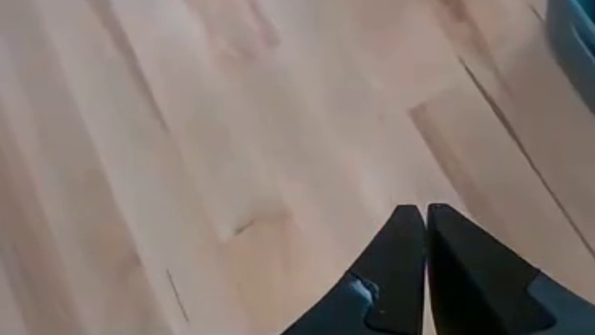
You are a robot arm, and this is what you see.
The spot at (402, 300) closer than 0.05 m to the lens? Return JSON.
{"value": false}

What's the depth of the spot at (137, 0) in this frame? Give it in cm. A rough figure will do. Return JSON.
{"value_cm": 37}

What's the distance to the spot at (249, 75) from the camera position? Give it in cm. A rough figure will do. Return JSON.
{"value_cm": 34}

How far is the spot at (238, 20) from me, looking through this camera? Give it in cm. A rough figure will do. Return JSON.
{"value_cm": 35}

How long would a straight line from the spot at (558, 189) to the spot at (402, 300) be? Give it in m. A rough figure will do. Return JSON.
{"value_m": 0.25}

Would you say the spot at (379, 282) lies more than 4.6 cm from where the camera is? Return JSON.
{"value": true}

